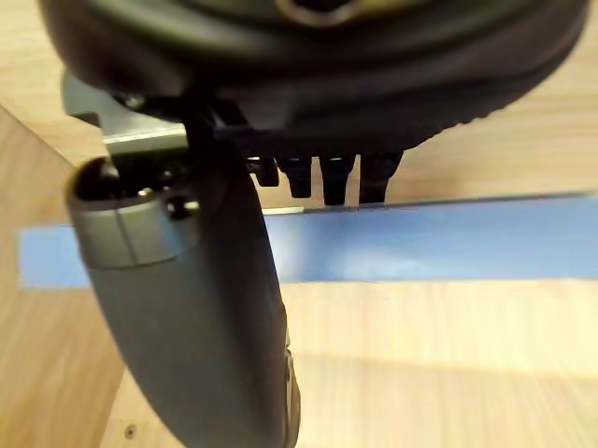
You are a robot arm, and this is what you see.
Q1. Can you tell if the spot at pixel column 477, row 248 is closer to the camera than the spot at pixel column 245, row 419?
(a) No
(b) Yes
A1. a

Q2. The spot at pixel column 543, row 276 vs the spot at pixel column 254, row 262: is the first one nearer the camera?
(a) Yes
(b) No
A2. b

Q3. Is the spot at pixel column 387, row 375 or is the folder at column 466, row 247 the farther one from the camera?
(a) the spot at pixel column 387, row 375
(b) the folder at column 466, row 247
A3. a

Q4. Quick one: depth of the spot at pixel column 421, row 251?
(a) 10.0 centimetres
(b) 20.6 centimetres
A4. a

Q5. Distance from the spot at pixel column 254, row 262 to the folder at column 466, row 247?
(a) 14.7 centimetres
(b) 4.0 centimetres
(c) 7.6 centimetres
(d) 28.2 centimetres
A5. c

